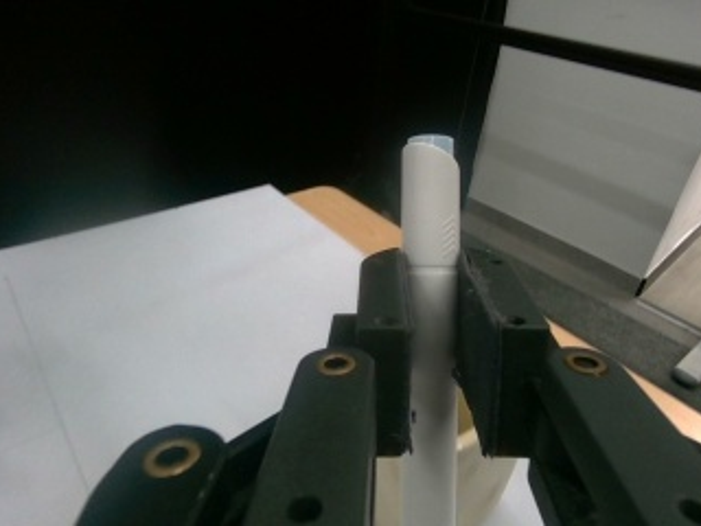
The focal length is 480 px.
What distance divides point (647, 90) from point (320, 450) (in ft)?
5.33

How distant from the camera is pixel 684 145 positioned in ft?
4.24

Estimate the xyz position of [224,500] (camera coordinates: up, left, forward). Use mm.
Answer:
(-29, 15, 58)

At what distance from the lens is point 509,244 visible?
178.8cm

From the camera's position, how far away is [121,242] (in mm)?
512

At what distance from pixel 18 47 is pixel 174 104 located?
247 millimetres

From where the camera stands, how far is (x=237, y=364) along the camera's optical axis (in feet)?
1.24

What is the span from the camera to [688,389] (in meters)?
1.21

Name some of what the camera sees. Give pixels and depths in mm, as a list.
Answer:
- pen (430,220): 94 mm
- cup (483,478): 227 mm

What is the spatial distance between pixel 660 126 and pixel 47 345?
1.55 m

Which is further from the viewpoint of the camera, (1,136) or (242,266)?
(1,136)

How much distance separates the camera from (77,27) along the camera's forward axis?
0.73 m

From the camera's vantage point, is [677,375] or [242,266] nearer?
[242,266]

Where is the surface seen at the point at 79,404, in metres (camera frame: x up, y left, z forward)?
(-0.097, 0.185, 0.341)

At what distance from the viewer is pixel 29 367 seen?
36.7cm

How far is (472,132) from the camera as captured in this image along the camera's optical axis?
5.880 feet

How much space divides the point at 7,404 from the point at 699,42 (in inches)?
61.44

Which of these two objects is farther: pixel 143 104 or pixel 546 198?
pixel 546 198
